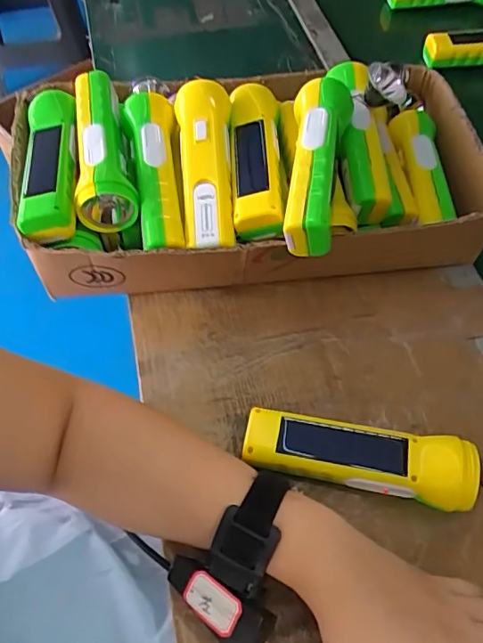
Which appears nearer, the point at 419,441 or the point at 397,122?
the point at 419,441

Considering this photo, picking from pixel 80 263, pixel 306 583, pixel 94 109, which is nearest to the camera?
pixel 306 583

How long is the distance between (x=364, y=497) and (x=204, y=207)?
0.264 meters

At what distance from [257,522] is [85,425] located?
13.4cm

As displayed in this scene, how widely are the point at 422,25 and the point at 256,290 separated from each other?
67.2cm

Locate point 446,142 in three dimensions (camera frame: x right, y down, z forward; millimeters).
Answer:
(230, -201, 562)

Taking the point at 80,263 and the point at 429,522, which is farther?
the point at 80,263

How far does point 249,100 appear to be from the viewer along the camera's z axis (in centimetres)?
48.8

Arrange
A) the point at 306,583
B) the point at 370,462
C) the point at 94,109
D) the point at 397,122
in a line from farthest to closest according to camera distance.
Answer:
the point at 397,122, the point at 94,109, the point at 370,462, the point at 306,583

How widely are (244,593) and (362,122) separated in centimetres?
41.4

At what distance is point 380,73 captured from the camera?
472 millimetres

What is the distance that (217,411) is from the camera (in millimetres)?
412

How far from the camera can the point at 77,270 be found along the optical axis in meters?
0.421

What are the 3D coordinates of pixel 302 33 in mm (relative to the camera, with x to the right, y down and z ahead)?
(87, -412, 716)

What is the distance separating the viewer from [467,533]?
366 millimetres

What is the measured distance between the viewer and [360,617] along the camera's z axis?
0.278 metres

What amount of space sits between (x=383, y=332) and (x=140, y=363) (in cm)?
22.1

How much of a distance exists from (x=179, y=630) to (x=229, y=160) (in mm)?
373

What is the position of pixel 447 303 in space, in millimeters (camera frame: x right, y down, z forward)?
(196, -17, 475)

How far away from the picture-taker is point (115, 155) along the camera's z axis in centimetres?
43.5

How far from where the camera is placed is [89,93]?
0.460m

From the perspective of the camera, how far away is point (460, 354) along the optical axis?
1.464ft
